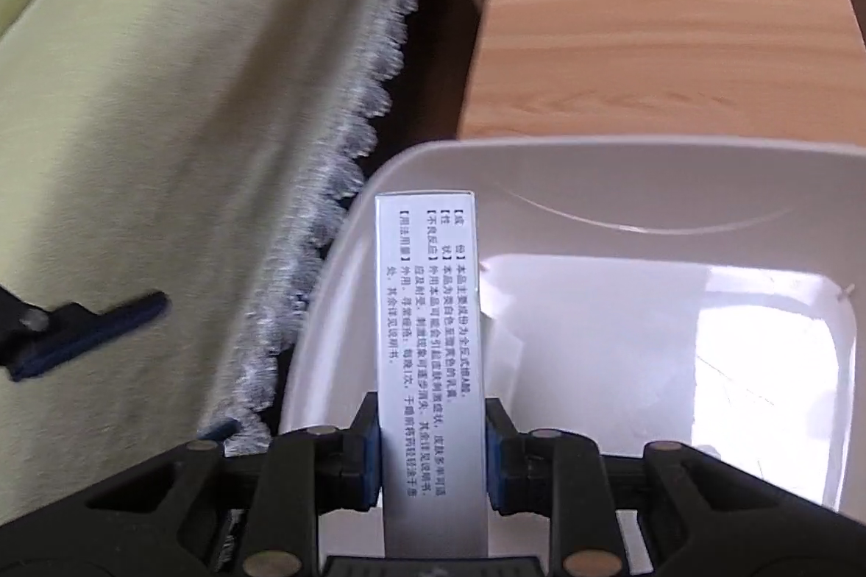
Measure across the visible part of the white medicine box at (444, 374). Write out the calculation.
Physical span: about 2.3 cm
Endpoints: (377, 377), (483, 373)
Apparent span = sqrt((483 - 377)^2 + (377 - 373)^2) = 106 px
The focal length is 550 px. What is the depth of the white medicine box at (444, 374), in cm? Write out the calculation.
Distance = focal length * physical span / apparent span = 550 * 2.3 / 106 = 11.9 cm
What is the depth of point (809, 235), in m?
0.235
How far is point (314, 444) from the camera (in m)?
0.092
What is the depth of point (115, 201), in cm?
31.8
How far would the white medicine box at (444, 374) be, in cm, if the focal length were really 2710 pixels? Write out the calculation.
Distance = focal length * physical span / apparent span = 2710 * 2.3 / 106 = 58.8 cm
